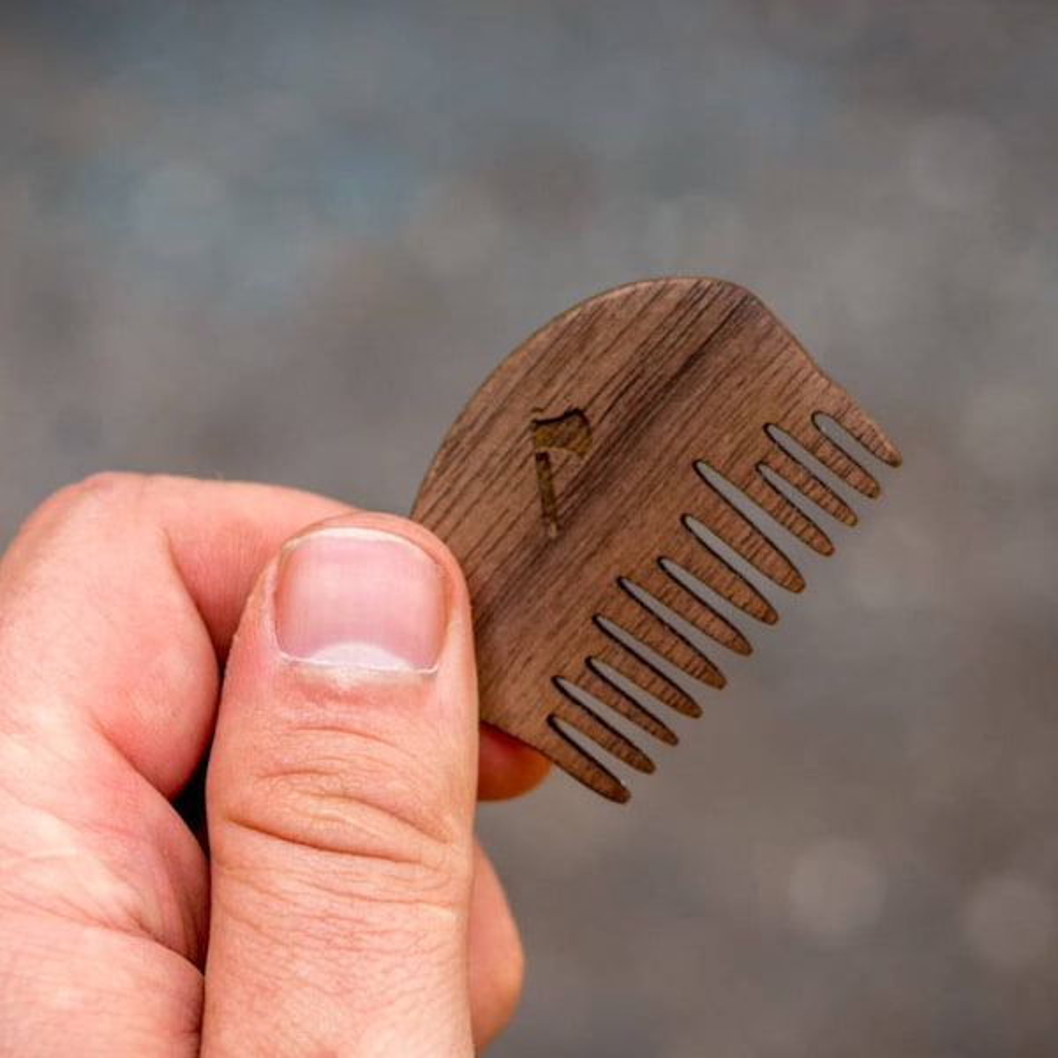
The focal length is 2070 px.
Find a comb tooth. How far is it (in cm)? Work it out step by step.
Position in the image: (746, 533)
Edges: (695, 464), (794, 589)
Size in the image = √((794 − 695)² + (589 − 464)²) = 159 px
True size ≈ 1.4 cm
Depth = focal length × true size ÷ size in the image = 2070 × 1.4 ÷ 159 = 18.2 cm
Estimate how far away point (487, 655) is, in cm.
19.0
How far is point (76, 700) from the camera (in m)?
0.189
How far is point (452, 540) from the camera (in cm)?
18.9
